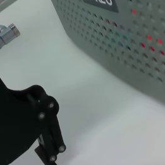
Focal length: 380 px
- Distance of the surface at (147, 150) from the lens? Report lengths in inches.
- about 12.3 inches
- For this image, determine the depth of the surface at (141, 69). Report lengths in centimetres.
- about 33.0 centimetres
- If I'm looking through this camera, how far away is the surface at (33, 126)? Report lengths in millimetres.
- about 248 millimetres
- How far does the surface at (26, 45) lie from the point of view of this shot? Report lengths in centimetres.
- about 50.8 centimetres
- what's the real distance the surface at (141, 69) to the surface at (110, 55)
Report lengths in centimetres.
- about 4.3 centimetres
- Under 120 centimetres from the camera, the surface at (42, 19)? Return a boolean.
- true
